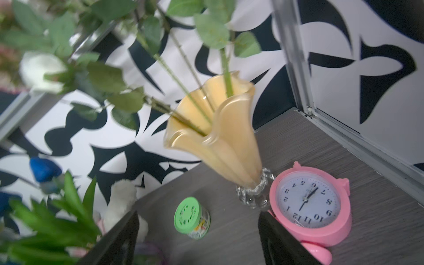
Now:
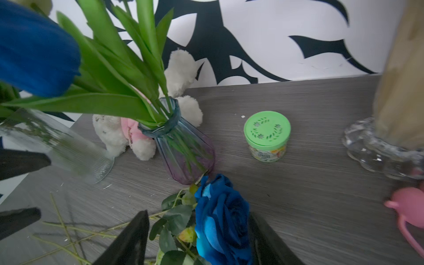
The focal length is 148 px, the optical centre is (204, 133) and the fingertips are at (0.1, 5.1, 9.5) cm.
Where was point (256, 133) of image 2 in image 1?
[182, 220]
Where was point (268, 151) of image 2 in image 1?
[193, 230]
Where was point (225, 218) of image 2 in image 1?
out of view
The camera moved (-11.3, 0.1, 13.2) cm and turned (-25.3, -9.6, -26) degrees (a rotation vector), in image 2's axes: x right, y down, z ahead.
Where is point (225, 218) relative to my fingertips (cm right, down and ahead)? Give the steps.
In image 1: out of view, so can't triangulate
Depth by eye ≈ 14.4 cm
Right of the camera ≈ 2.1 cm
Down from the camera ≈ 7.7 cm
From the fingertips = (right, down, depth) - fingertips = (2.1, 7.7, 14.4) - (0.1, 5.1, 9.5) = (2.0, 2.6, 4.9) cm
Between the fingers? no
